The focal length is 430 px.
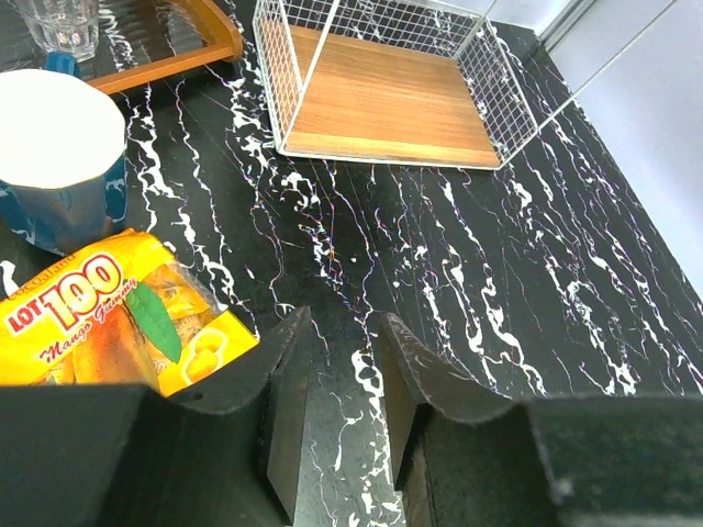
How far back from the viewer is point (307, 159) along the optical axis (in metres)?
0.449

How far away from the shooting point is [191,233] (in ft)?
1.201

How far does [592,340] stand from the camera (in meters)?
0.501

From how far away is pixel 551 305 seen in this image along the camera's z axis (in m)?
0.499

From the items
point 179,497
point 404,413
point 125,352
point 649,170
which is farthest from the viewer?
point 649,170

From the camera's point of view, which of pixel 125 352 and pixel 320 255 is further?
pixel 320 255

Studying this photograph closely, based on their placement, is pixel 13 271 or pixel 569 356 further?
pixel 569 356

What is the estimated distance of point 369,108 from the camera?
0.505 metres

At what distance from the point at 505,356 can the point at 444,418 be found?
40.8 centimetres

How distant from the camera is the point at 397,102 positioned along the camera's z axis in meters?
0.529

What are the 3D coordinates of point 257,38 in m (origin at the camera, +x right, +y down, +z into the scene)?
(-0.111, -0.265, 0.492)

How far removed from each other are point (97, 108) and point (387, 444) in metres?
0.319

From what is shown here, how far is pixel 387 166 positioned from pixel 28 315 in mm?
364

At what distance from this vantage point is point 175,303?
0.865 feet

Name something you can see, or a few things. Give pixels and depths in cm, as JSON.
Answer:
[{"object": "orange-yellow bag", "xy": [99, 324], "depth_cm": 25.9}, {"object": "bottom tier", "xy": [385, 104], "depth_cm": 51.9}, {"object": "black table", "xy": [527, 253], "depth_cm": 52.3}, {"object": "blue mug", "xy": [55, 154], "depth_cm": 23.4}]

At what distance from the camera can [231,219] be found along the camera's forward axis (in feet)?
1.267

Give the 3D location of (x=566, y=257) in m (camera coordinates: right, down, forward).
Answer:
(0.275, -0.013, 0.549)

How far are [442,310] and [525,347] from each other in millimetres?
106
